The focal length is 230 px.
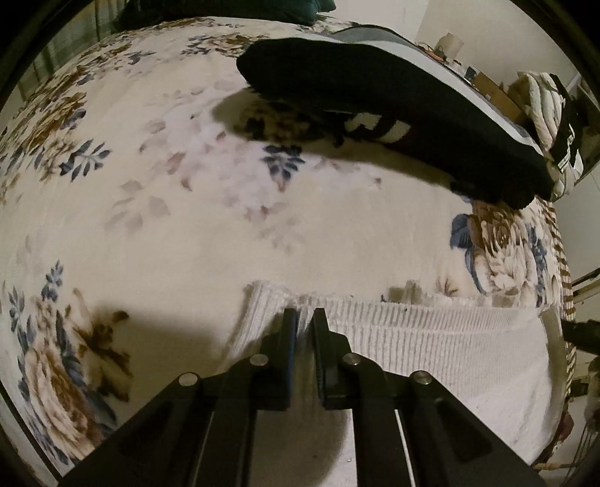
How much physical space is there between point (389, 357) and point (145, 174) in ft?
0.723

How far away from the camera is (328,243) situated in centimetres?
15.6

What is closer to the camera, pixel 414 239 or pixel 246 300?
pixel 246 300

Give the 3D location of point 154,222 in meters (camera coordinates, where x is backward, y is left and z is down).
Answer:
(-0.136, 0.102, -0.023)

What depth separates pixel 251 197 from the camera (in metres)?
0.158

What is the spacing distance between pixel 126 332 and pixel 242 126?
0.618 ft

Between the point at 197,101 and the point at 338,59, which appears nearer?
the point at 338,59

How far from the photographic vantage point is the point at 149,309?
0.116 metres

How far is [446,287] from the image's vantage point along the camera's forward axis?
6.29 inches

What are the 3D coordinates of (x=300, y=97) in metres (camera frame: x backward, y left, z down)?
(-0.145, 0.001, -0.119)

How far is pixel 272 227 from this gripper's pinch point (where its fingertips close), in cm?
6.1

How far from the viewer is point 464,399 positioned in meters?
0.121

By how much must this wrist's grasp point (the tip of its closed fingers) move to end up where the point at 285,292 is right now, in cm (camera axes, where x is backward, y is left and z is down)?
(-0.6, 1.0, -1.3)

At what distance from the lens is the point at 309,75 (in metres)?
0.131

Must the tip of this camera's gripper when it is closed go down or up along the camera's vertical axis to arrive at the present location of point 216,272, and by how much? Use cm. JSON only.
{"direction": "up", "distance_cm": 2.4}

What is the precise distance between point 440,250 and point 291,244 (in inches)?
4.95

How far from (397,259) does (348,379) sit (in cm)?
11.3

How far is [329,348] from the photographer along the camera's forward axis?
8.7 cm

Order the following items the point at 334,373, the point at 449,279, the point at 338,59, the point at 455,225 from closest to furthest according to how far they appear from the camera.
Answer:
the point at 334,373
the point at 338,59
the point at 449,279
the point at 455,225

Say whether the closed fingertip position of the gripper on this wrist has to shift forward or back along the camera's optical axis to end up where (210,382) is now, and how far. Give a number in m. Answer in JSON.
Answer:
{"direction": "back", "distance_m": 0.064}

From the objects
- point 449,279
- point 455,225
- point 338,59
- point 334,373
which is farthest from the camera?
point 455,225

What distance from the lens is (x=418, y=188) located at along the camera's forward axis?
193mm

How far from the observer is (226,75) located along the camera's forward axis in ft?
0.716

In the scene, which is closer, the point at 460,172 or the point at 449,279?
the point at 449,279

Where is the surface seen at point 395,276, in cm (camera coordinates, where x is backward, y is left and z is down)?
(-15.5, -6.7, 1.5)

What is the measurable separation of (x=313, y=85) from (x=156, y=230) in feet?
0.497

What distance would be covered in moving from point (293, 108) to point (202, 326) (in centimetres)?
21.0
